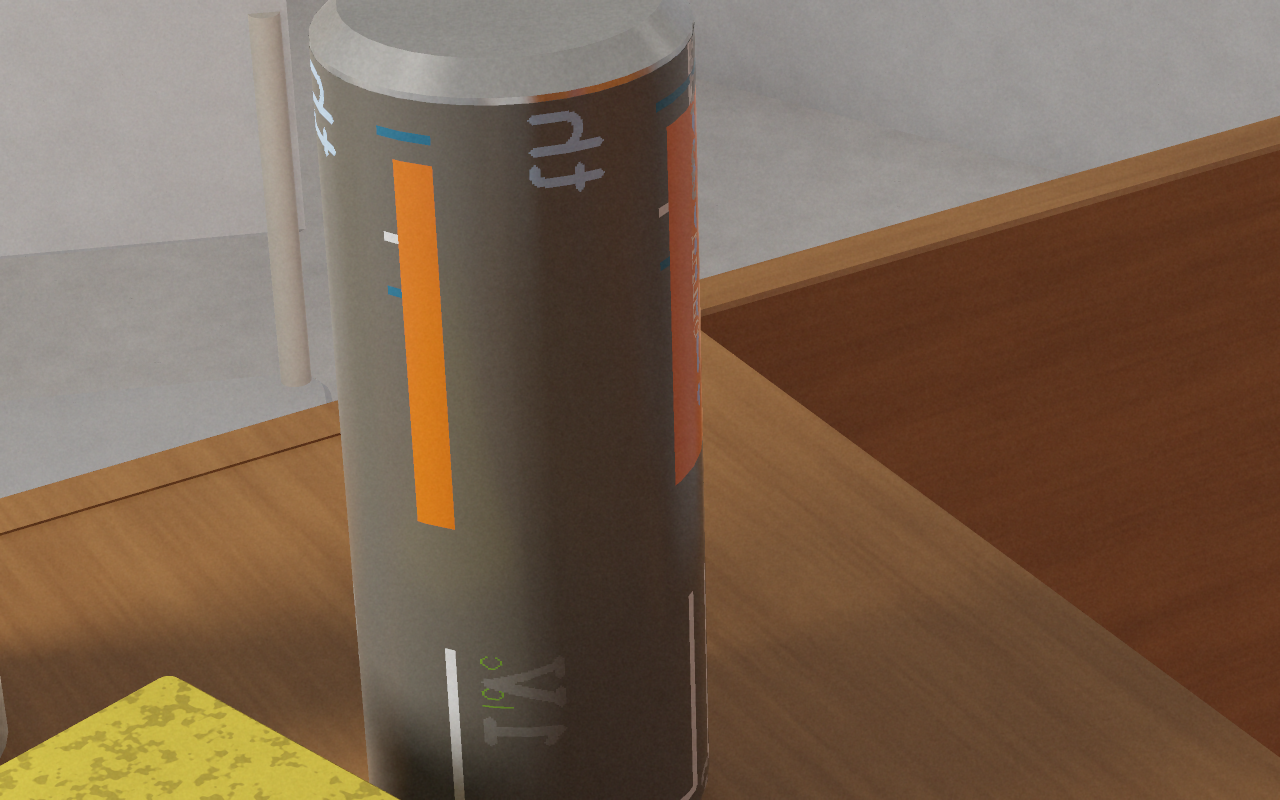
Q1. how far past the point at x=214, y=743 is the point at x=1221, y=259, depth-wise
(in centimetres) Tell me briefly.
A1. by 26.4 cm

Q2. camera to the point at x=565, y=199 distance pls
(in centimetres) Tell me briefly.
A2. Roughly 42.8 cm from the viewpoint.

Q3. What's the depth to the point at x=554, y=738? (in centimetres) Answer in a sentence.
A3. It's about 46.8 cm away.

Q4. How far is the point at x=546, y=602 away from the point at x=554, y=738? (in centimetres) Answer in a sentence.
A4. The distance is about 2.3 cm.

Q5. Can you tell how far the point at x=624, y=617 is from the camera? (in centimetres) Answer in a sentence.
A5. The depth is 46.3 cm.

